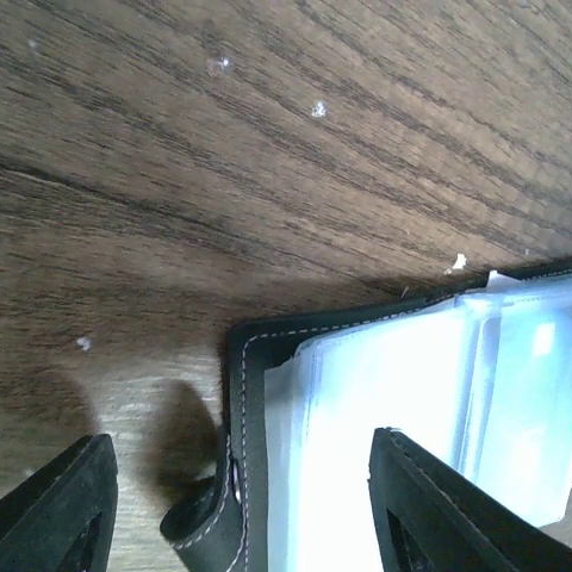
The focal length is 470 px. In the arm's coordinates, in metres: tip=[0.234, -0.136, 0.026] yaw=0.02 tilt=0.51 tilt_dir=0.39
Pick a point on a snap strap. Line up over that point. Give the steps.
Snap strap: pixel (205, 524)
Where the gripper would land: (204, 415)
Offset right in the image ≈ -0.007 m
Offset up in the image ≈ -0.017 m
Image right, in the arm's axes = (cos(yaw), sin(yaw)) = (cos(0.02), sin(0.02)) = (1.000, 0.020)
Image up, in the arm's axes = (-sin(yaw), cos(yaw)) = (-0.020, 1.000)
Move = offset right × image right + offset up × image up = -0.007 × (1.000, 0.020) + (-0.017) × (-0.020, 1.000) = (-0.007, -0.017) m
Goal = tip + move = (0.234, -0.136) + (-0.007, -0.017) = (0.227, -0.153) m
Length of the move = √((-0.007)² + (-0.017)²) = 0.018 m
Lined up to begin with (within 0.02 m)? 0.018 < 0.02, so yes
